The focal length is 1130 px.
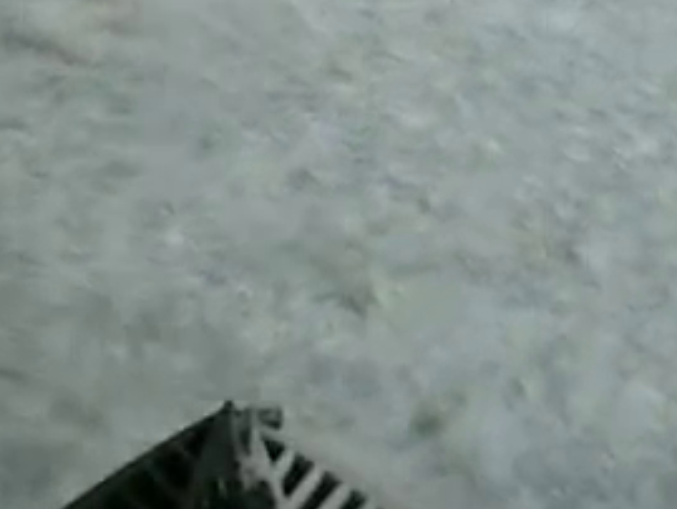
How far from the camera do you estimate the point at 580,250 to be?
0.269 meters

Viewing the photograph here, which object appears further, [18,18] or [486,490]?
[18,18]

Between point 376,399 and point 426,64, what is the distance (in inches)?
4.50

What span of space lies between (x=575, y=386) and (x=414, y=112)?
0.088m

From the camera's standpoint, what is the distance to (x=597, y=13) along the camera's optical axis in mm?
341

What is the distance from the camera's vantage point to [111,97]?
274 mm

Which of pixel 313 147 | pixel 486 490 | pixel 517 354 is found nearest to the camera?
pixel 486 490

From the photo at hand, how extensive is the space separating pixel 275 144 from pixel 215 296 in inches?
2.03

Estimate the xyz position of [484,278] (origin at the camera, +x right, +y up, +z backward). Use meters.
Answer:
(0.033, -0.005, -0.257)

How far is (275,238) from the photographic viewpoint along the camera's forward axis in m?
0.252

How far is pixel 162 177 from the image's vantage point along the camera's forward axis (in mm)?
259

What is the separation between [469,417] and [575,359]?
1.22 inches

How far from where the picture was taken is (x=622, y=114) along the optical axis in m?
0.308

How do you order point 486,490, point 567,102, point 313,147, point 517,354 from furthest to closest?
1. point 567,102
2. point 313,147
3. point 517,354
4. point 486,490

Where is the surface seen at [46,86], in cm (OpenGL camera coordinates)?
(-7.0, 4.0, -27.2)

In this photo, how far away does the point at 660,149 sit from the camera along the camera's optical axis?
11.87 inches

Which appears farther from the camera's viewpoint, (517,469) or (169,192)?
(169,192)

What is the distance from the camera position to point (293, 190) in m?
0.264

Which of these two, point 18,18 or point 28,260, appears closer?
point 28,260

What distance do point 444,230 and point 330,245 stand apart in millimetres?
29

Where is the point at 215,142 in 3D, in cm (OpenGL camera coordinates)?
(-3.0, 2.7, -27.0)

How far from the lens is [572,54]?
32.4 cm

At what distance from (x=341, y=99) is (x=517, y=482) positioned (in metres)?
0.114
